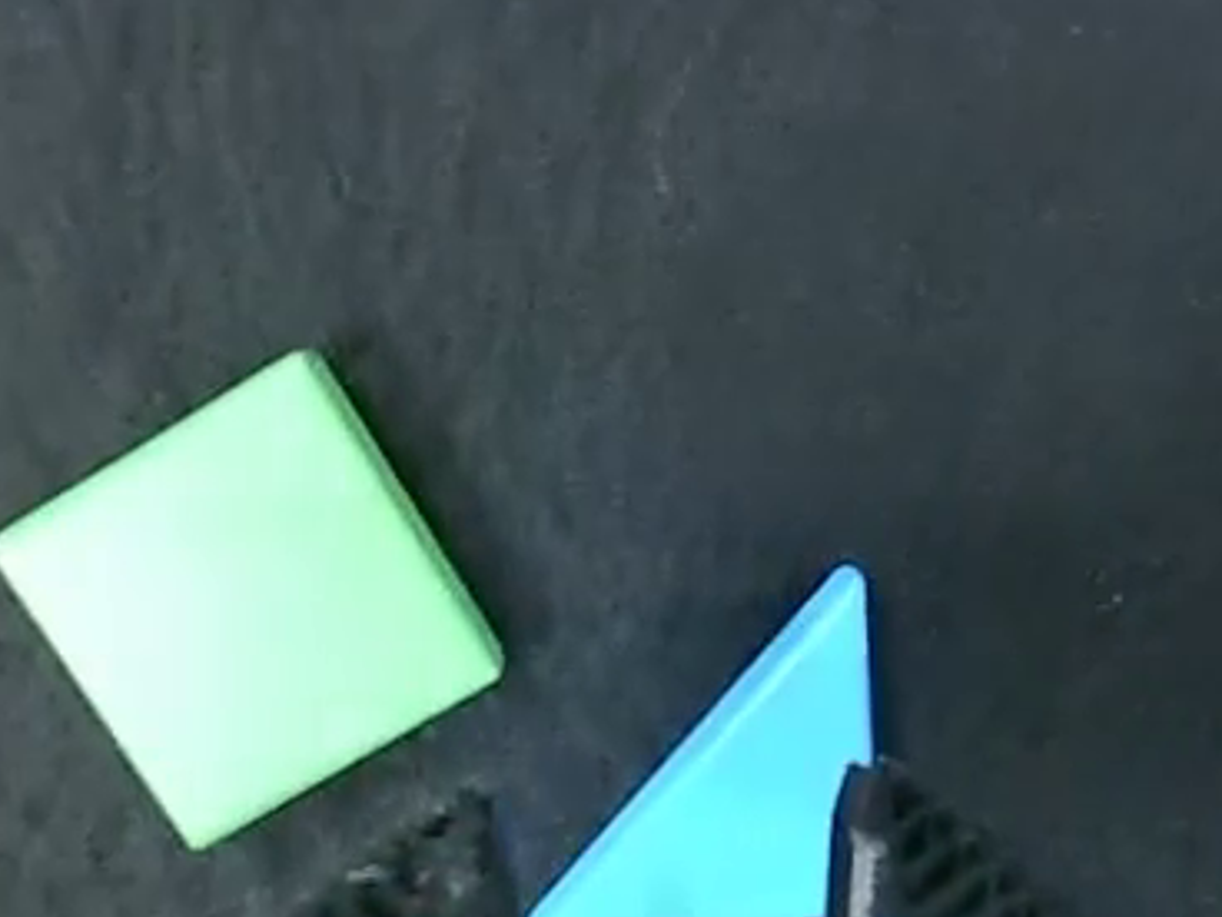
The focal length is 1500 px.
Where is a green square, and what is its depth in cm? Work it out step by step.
Position in the image: (240, 589)
Edge pixels: (148, 444), (347, 766)
Size in pixels = sqrt((347 - 148)^2 + (766 - 444)^2) = 379 px
True size: about 3.5 cm
Distance = focal length * true size / size in pixels = 1500 * 3.5 / 379 = 13.9 cm
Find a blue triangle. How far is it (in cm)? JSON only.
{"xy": [722, 838], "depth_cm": 14.5}
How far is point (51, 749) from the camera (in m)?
0.152
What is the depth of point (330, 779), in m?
0.153
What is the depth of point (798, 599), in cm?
14.9
